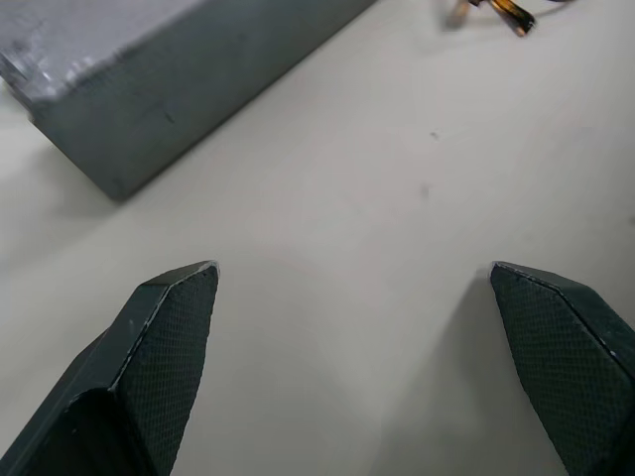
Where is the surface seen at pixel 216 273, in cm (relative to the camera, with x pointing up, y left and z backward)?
(-0.9, 2.7, -10.5)

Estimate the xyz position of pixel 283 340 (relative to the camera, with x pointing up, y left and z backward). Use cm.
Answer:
(-2.7, 1.0, -10.4)

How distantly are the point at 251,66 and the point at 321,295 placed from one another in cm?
10.0

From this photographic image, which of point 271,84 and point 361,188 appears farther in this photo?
point 271,84

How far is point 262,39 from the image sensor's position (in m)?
0.153

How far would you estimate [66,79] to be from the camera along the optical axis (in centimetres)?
10.7

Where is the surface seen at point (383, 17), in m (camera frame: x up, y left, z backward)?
(0.101, -0.029, -0.174)

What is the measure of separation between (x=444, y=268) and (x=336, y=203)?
3.9 cm

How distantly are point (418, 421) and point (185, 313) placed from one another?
2.29 inches

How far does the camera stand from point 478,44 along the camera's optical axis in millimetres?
153

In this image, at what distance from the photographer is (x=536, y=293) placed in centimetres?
8.0

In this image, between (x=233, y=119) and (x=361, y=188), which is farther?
(x=233, y=119)

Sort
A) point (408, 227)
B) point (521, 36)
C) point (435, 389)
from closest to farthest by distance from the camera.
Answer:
point (435, 389), point (408, 227), point (521, 36)

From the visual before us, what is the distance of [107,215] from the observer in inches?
5.62

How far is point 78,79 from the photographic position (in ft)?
0.352

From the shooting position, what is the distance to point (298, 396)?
0.097 meters

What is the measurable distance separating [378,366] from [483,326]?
29mm

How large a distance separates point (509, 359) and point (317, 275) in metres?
0.054

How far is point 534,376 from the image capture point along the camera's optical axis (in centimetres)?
8.1

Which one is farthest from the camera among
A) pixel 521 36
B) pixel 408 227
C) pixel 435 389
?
pixel 521 36

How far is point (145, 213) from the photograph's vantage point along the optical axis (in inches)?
5.51

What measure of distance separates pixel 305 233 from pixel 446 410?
6.2 centimetres

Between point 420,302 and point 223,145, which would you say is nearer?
point 420,302
